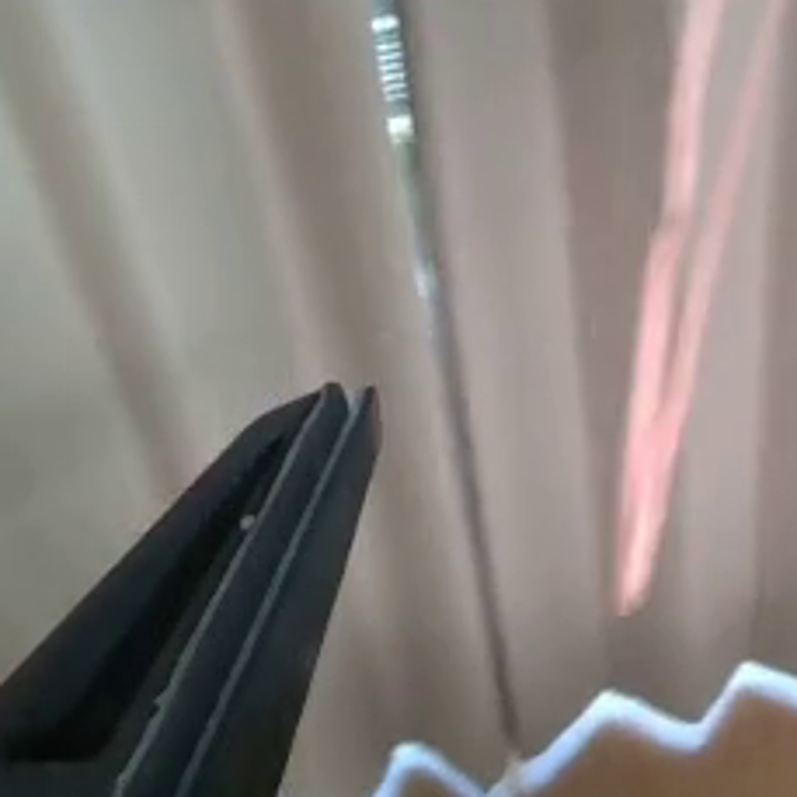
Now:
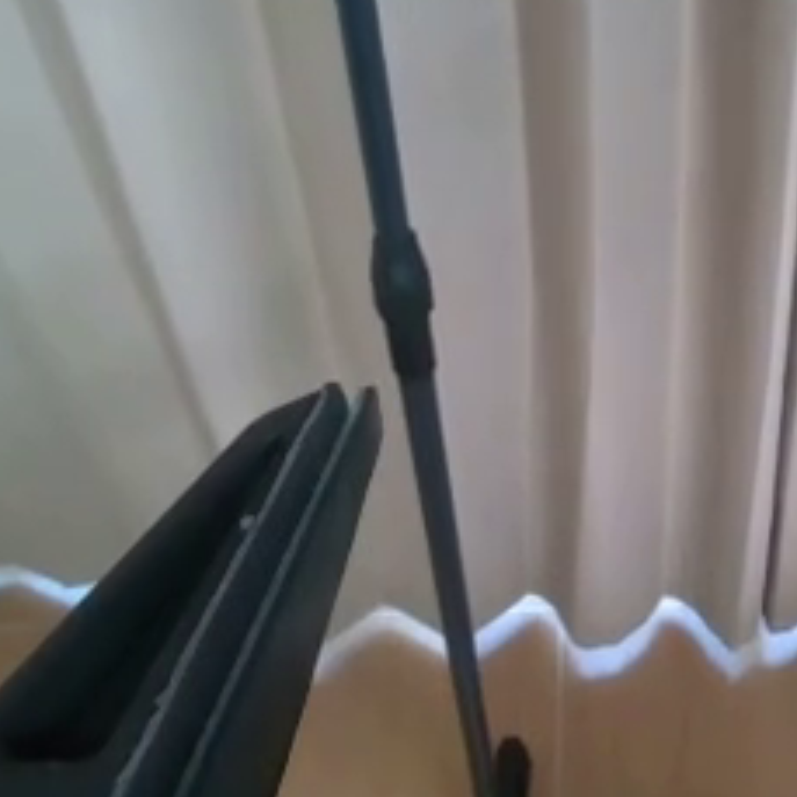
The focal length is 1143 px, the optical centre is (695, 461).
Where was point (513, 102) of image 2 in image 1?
[42, 274]
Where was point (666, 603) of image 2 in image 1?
[404, 750]
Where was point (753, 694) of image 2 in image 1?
out of view
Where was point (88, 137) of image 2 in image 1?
out of view
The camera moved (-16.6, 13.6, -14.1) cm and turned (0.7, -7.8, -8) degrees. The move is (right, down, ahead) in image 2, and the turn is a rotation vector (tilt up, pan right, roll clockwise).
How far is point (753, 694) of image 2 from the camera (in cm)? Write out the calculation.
Match in image 1: out of view, so can't triangulate
Depth ≈ 145.8 cm
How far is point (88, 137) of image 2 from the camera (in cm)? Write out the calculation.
Match in image 1: out of view, so can't triangulate
Depth ≈ 98.4 cm
